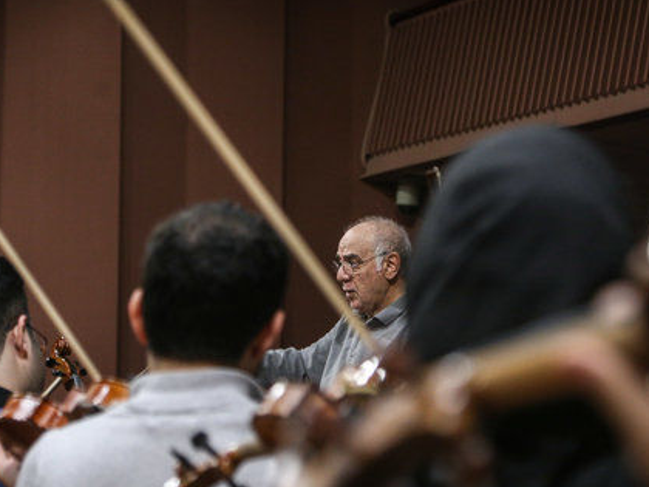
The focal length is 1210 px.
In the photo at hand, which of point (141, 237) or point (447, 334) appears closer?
point (447, 334)

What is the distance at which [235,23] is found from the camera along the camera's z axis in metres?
6.82

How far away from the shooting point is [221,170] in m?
6.69

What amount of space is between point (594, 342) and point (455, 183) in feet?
1.31

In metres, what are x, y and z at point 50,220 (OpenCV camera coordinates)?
(-1.45, -0.12, 6.35)

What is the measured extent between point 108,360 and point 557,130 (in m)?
5.33

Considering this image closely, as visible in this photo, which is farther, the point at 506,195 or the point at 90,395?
the point at 90,395

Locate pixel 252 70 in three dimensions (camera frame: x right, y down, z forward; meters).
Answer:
(-0.41, -0.98, 6.84)

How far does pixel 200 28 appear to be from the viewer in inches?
265

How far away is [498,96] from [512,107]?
0.46 ft

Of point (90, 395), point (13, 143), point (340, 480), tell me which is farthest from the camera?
point (13, 143)

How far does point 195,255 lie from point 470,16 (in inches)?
222

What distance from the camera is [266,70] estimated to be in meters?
6.87

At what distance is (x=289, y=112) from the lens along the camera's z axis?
7016 millimetres

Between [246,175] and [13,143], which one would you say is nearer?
[246,175]

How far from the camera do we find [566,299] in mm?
987

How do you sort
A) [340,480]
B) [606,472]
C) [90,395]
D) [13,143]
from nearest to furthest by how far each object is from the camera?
[340,480] < [606,472] < [90,395] < [13,143]

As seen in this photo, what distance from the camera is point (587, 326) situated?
0.74 meters

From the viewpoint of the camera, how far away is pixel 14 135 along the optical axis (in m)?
6.39

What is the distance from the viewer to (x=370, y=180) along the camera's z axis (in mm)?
7134

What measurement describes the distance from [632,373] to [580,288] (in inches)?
11.0

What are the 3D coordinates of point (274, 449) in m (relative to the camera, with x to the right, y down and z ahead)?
(-0.06, 0.25, 1.45)

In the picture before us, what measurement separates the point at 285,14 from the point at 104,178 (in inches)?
58.3
